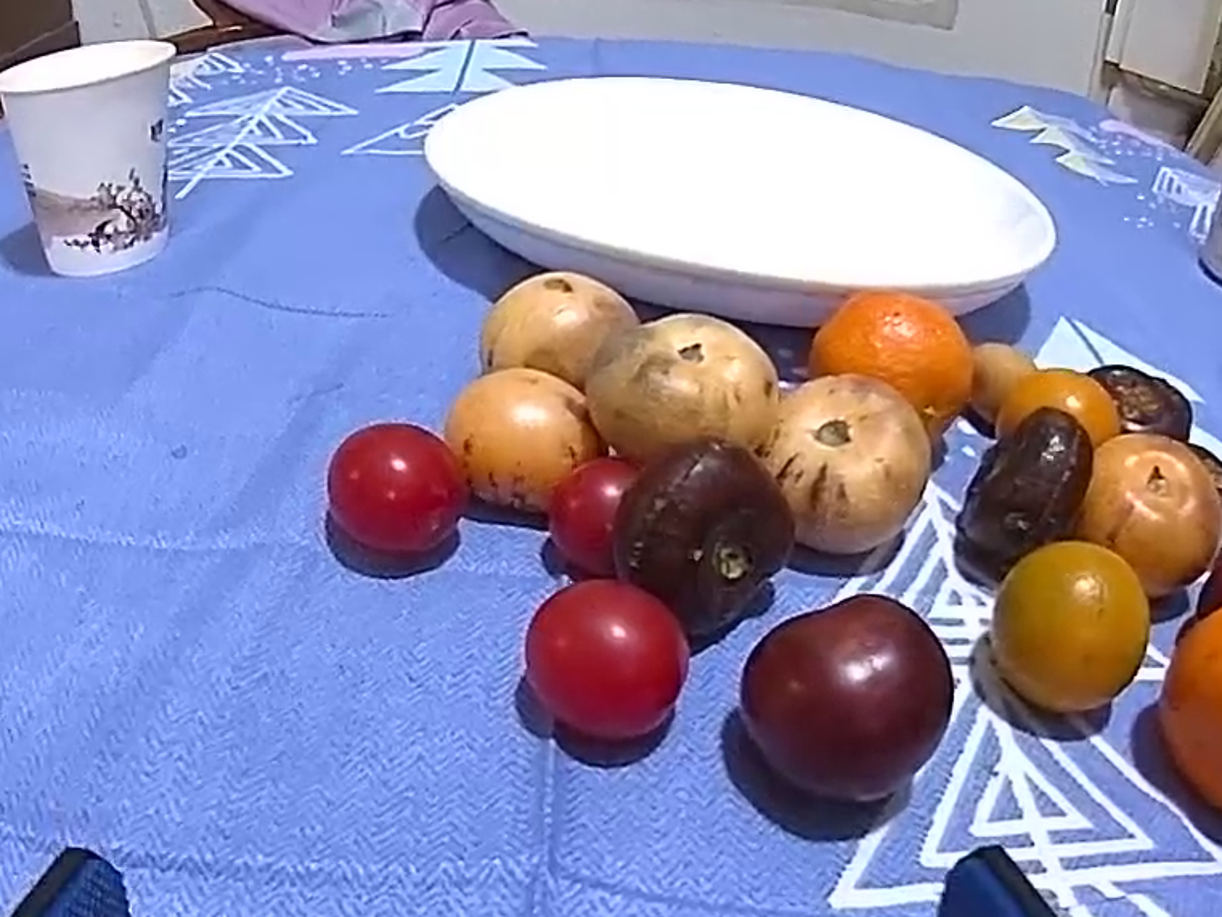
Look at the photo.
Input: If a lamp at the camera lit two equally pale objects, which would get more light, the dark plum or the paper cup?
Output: the dark plum
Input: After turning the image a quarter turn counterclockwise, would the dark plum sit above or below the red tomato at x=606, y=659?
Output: above
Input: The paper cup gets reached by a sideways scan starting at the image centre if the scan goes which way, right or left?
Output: left
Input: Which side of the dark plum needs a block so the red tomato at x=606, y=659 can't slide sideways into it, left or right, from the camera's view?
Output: left
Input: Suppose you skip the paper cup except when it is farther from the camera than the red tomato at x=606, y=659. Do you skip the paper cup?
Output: no
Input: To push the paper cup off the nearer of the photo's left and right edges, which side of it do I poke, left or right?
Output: right
